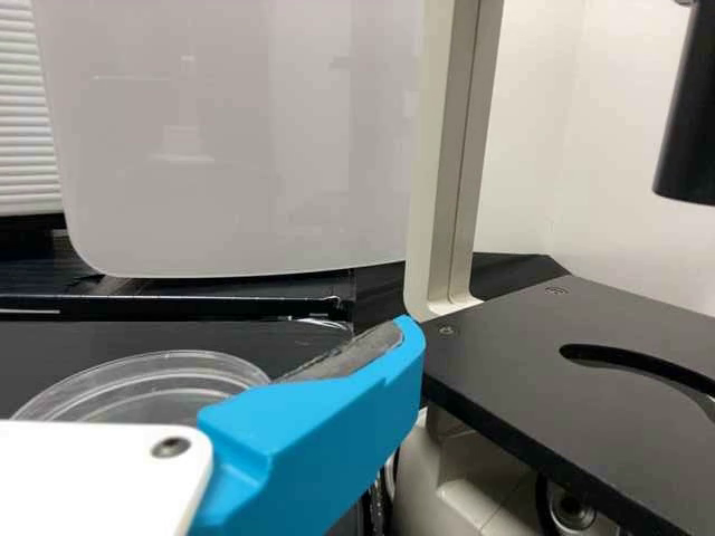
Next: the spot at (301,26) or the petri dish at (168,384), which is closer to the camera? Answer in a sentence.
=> The spot at (301,26) and the petri dish at (168,384) differ in depth, and the closer of them is the petri dish at (168,384).
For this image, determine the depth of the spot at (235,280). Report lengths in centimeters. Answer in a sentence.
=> Seen from the camera, the spot at (235,280) lies at a depth of 45.3 centimeters.
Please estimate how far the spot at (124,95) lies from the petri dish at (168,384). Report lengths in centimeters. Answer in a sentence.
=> From the spot at (124,95) to the petri dish at (168,384) it is 22.9 centimeters.
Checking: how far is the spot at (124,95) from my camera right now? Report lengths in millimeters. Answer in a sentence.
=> The camera sees the spot at (124,95) at a depth of 362 millimeters.
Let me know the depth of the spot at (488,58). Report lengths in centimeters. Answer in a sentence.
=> The spot at (488,58) has a depth from the camera of 29.8 centimeters.
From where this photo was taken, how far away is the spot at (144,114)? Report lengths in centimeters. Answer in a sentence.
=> Relative to the camera, the spot at (144,114) sits at a depth of 37.1 centimeters.
